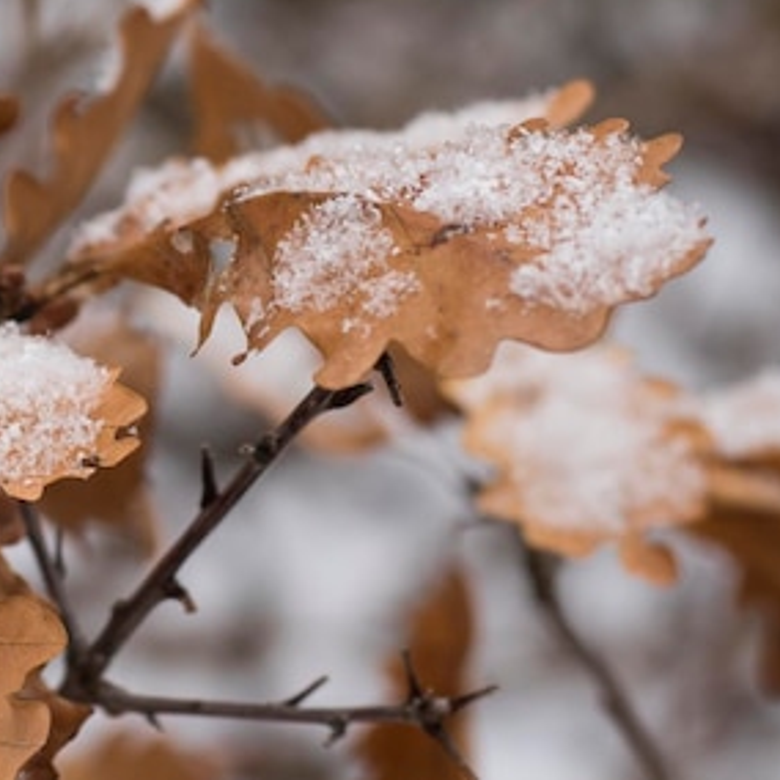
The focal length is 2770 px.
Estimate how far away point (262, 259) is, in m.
0.367
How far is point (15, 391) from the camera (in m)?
0.368
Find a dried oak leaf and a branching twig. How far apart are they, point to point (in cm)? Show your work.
Dried oak leaf: pixel (413, 237), depth ≈ 35.5 cm
Branching twig: pixel (193, 539), depth ≈ 38.5 cm
Offset across the image ≈ 5.0 cm
Depth offset = 38.5 − 35.5 = 3.0 cm
Total distance = √(offset across the image² + depth offset²) = √(5.0² + 3.0²) = 5.8 cm
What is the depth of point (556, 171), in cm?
35.3
